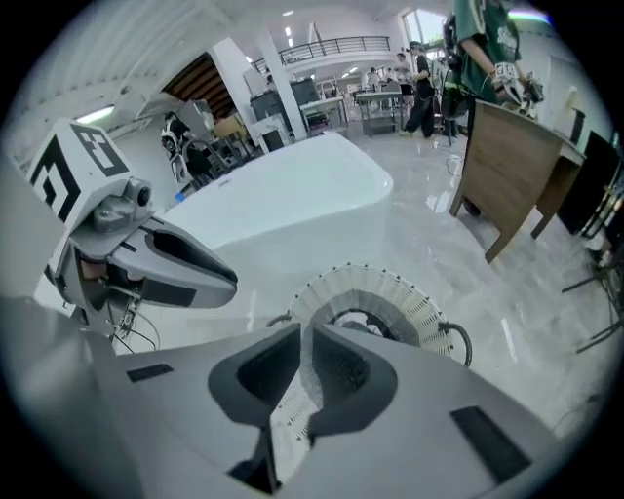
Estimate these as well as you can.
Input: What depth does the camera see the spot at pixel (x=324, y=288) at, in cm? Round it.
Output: The camera is 41cm from the spot at pixel (x=324, y=288).
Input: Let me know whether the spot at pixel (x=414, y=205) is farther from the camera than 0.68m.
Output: Yes
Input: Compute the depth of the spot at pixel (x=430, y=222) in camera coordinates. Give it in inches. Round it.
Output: The spot at pixel (x=430, y=222) sits about 32in away.
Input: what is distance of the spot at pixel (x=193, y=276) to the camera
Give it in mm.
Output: It's roughly 99mm from the lens.
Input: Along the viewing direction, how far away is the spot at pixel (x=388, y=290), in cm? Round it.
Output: Its depth is about 37cm.
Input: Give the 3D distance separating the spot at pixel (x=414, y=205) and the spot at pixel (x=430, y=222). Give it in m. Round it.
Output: Roughly 0.20m in a straight line.
